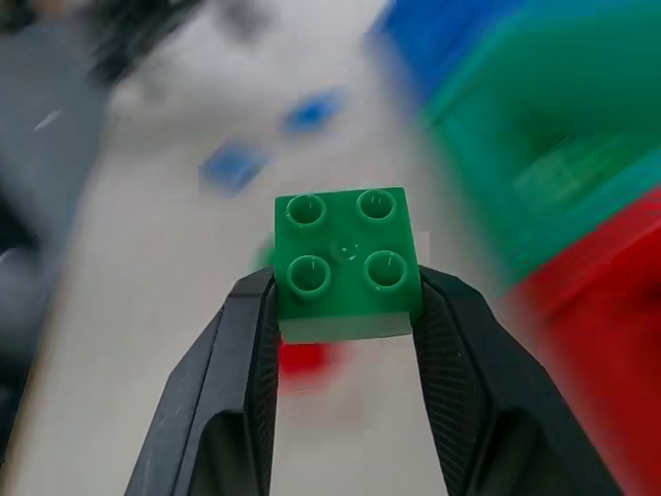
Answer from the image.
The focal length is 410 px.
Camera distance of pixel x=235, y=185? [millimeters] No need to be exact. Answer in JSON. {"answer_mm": 259}
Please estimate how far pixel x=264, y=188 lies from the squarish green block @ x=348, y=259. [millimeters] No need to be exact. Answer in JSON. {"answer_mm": 172}
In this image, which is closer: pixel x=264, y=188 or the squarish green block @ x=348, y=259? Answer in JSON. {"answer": "squarish green block @ x=348, y=259"}
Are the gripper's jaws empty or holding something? The jaws are holding a green toy block.
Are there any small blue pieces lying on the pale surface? Yes, two small blue pieces are lying on the pale surface.
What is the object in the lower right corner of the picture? It is a blurry red container that looks like a plastic bin.
